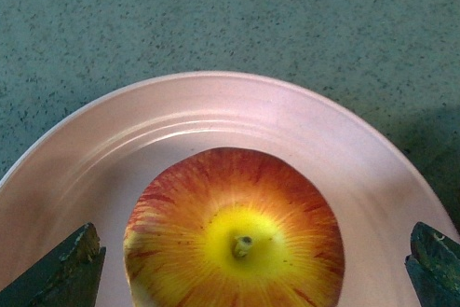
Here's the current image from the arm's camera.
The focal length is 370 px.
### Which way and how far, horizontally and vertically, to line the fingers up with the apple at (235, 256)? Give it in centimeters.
left by 0.3 cm / down by 0.6 cm

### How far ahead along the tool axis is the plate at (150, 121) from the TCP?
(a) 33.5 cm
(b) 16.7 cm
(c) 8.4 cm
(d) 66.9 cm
(c) 8.4 cm

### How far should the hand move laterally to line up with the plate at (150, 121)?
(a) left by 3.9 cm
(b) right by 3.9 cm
(a) left by 3.9 cm

